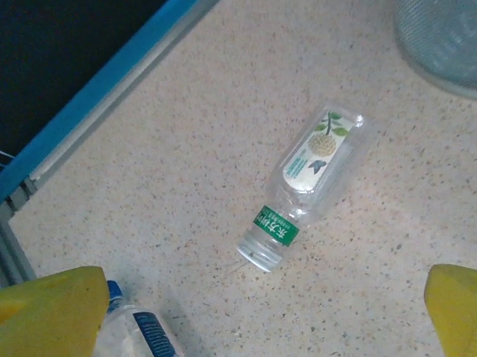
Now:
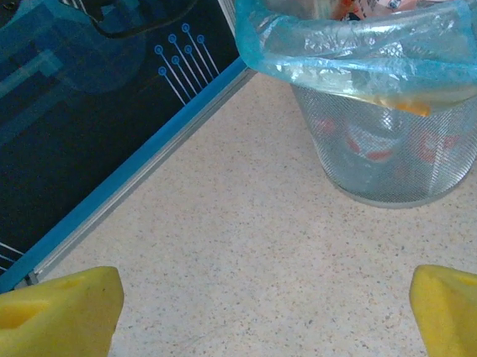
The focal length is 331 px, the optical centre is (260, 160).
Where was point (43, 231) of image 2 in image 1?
[34, 130]
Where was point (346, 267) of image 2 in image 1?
[447, 179]
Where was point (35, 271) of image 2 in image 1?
[32, 178]
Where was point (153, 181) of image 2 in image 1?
[168, 66]
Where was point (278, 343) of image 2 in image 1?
[356, 271]
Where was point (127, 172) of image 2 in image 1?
[131, 58]
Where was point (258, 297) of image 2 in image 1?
[325, 214]
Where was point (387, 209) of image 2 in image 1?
out of view
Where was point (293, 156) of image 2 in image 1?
[361, 32]
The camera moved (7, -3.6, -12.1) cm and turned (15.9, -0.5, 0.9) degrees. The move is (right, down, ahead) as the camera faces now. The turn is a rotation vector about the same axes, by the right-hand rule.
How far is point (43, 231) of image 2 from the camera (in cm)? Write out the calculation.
In image 1: (34, 130)
Lens distortion: small
Corrected for the turn = (34, 130) rotated by (-15.9, 0.5, -0.9) degrees = (35, 226)
Shift in x = 35 - 43 = -8 px, too small to triangulate
Depth ≈ 62.5 cm
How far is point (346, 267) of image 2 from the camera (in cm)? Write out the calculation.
In image 1: (447, 179)
Lens distortion: small
Corrected for the turn = (447, 179) rotated by (-15.9, 0.5, -0.9) degrees = (462, 272)
Shift in x = 462 - 346 = 116 px
Pixels from centre = 462 - 260 = 202 px
Depth = (focal length · move right - pixels from centre · move ahead) / shift = (331 · 7 - 202 · (-12.1)) / 116 = (2317 - (-2444.2)) / 116 = 4761.2 / 116 = 41.0 cm
